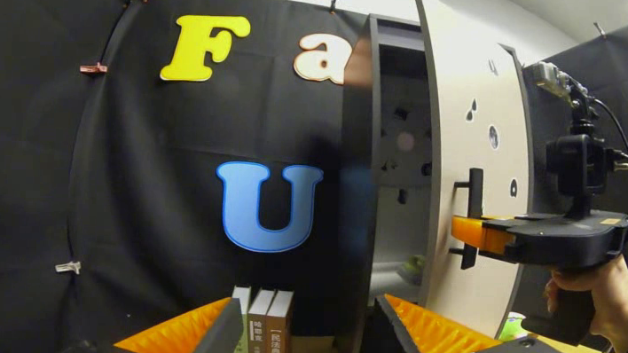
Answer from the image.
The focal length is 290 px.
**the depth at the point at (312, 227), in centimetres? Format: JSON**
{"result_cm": 90.1}

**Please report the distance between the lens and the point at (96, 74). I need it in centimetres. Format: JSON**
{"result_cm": 72.1}

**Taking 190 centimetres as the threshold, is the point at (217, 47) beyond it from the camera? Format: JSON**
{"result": false}

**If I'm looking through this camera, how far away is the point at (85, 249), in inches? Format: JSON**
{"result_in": 26.9}

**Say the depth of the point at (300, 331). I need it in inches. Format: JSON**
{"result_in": 33.5}

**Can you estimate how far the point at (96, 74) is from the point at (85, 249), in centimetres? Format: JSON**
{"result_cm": 68.5}

